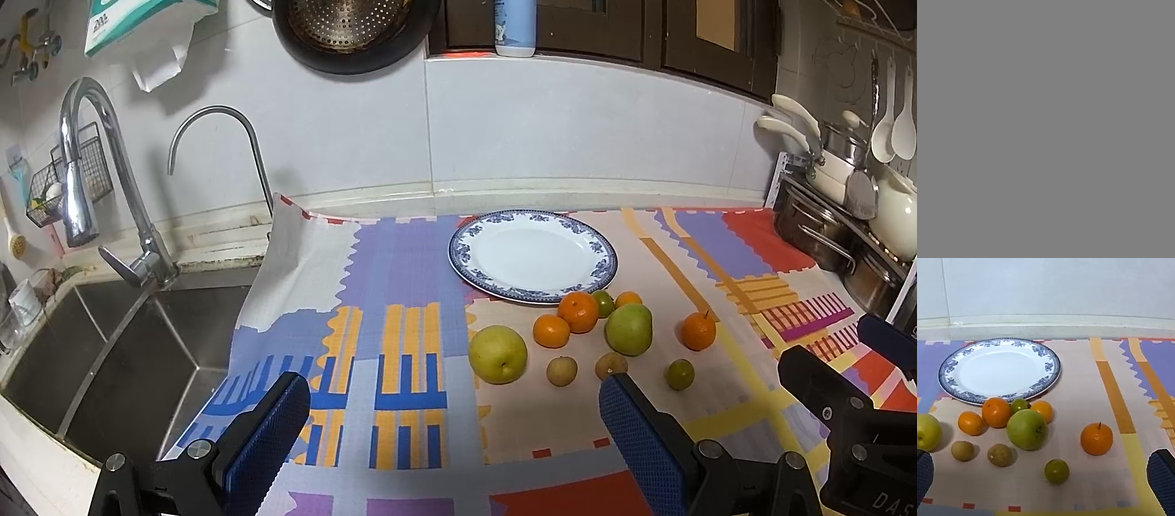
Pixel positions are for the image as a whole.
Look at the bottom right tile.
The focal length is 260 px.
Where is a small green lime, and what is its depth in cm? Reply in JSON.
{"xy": [1057, 471], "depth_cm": 26.7}
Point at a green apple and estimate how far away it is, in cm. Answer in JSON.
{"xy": [1027, 430], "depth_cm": 29.7}
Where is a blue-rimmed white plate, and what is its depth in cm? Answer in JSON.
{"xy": [1000, 374], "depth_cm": 45.8}
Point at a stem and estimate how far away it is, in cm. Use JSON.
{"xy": [1100, 426], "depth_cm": 30.1}
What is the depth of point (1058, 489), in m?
0.269
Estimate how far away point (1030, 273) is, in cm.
49.7
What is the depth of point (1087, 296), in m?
0.522
